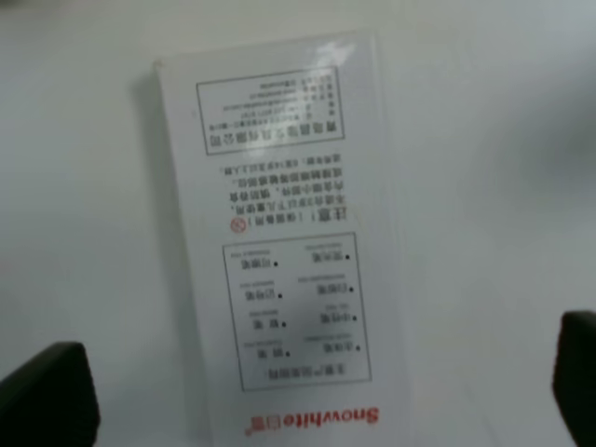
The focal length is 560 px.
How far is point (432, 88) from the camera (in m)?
0.22
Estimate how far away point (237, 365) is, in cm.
21.0
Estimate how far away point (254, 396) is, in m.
0.21
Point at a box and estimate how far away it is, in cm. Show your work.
Pixel: (289, 270)
Endpoints: (191, 265), (395, 235)
Apparent size = √((395 − 191)² + (265 − 235)²) = 206 px
Real size ≈ 7.3 cm
Depth = focal length × real size / apparent size = 560 × 7.3 / 206 = 19.8 cm
